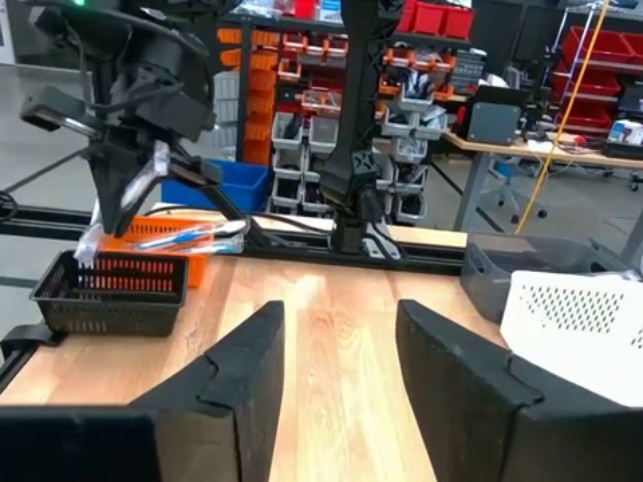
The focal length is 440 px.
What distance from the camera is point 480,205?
11.766ft

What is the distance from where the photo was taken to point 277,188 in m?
2.392

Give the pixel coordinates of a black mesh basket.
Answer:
(114, 287)

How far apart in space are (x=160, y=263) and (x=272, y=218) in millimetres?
300

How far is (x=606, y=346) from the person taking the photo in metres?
0.433

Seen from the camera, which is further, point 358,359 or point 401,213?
point 401,213

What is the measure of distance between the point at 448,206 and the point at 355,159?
2.845 metres

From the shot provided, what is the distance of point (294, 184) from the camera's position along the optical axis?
2383 millimetres

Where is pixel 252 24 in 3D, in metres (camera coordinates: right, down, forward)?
(-0.378, -1.178, 2.320)

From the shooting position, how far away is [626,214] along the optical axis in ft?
12.515

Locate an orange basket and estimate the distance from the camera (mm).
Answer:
[177, 232], 606 mm

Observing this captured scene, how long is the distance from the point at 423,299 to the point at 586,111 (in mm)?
4160

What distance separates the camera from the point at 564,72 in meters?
3.897

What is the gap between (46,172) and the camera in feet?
9.855

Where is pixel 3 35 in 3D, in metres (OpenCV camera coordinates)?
(-3.733, -2.414, 4.797)

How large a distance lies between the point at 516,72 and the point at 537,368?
392.8cm

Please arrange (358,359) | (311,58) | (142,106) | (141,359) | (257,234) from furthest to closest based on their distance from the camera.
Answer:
1. (311,58)
2. (257,234)
3. (358,359)
4. (141,359)
5. (142,106)

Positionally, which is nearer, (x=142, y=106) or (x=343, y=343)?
(x=142, y=106)

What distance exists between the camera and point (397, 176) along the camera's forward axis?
2341mm
